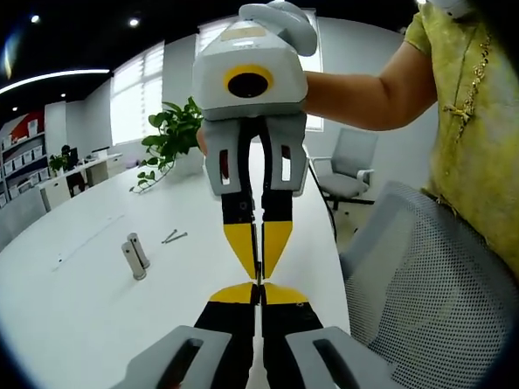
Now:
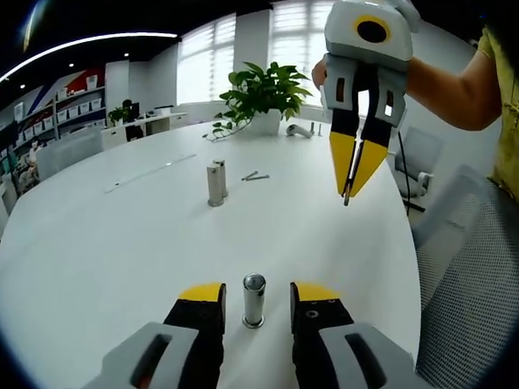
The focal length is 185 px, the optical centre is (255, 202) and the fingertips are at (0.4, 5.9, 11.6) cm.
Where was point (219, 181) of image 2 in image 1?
[136, 256]
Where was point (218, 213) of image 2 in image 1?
[142, 286]
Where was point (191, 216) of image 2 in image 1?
[119, 293]
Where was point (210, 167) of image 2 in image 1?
[124, 246]
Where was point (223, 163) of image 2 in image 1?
[136, 239]
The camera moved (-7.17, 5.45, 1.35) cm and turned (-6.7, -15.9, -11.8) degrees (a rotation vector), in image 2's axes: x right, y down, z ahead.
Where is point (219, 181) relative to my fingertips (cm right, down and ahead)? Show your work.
In image 1: (136, 256)
Lens distortion: too large to triangulate
Estimated depth ≈ 27.4 cm
Right of the camera = (x − centre x) × depth ÷ focal length = (219 − 255) × 27.4 ÷ 185 = -5.3 cm
Down from the camera = (y − centre y) × depth ÷ focal length = (181 − 202) × 27.4 ÷ 185 = -3.1 cm
From the fingertips = (right, down, depth) − fingertips = (-5.3, -3.1, 27.4) − (0.4, 5.9, 11.6) = (-5.7, -9.0, 15.8) cm
Is that point where the fingertips would close? no
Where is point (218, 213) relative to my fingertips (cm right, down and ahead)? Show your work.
In image 1: (142, 286)
Lens distortion: too large to triangulate
Estimated depth ≈ 26.9 cm
Right of the camera = (x − centre x) × depth ÷ focal length = (218 − 255) × 26.9 ÷ 185 = -5.4 cm
Down from the camera = (y − centre y) × depth ÷ focal length = (213 − 202) × 26.9 ÷ 185 = 1.6 cm
From the fingertips = (right, down, depth) − fingertips = (-5.4, 1.6, 26.9) − (0.4, 5.9, 11.6) = (-5.8, -4.3, 15.3) cm
Is that point where the fingertips would close? no
